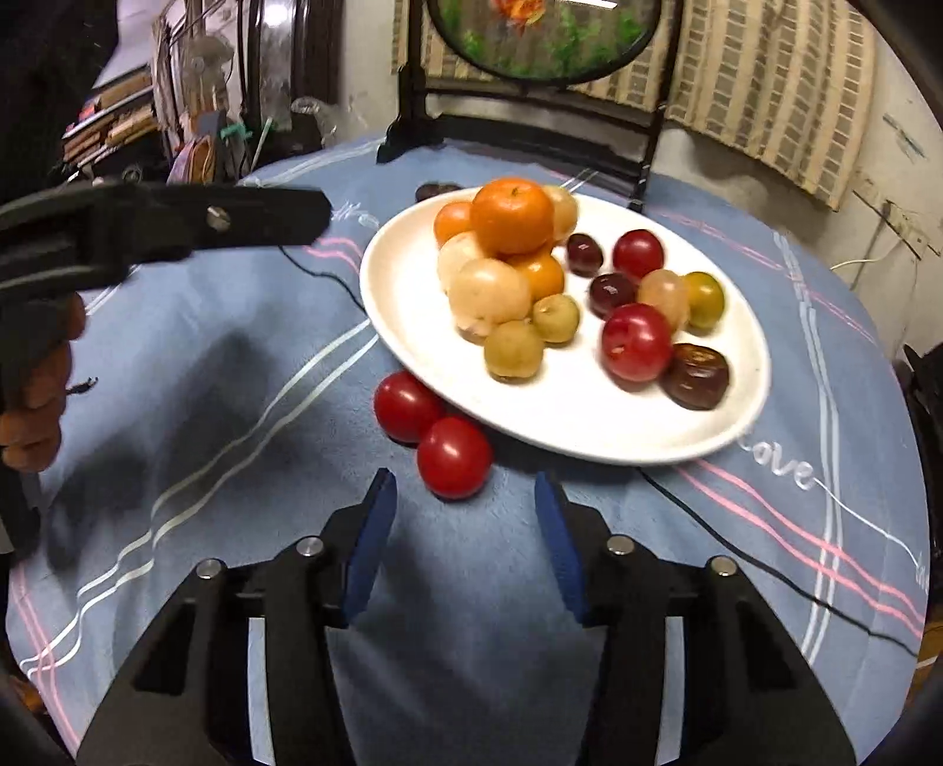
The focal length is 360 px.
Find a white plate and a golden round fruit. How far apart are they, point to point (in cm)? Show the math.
White plate: pixel (571, 410), depth ≈ 16.4 cm
Golden round fruit: pixel (515, 347), depth ≈ 16.0 cm
Offset in the image plane ≈ 4.0 cm
Depth offset = 16.4 - 16.0 = 0.4 cm
Distance = √(offset in the image plane² + depth offset²) = √(4.0² + 0.4²) = 4.0 cm
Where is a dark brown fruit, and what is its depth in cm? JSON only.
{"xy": [695, 379], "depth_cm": 15.4}
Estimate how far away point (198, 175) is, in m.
1.215
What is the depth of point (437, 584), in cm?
12.0
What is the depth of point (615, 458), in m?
0.116
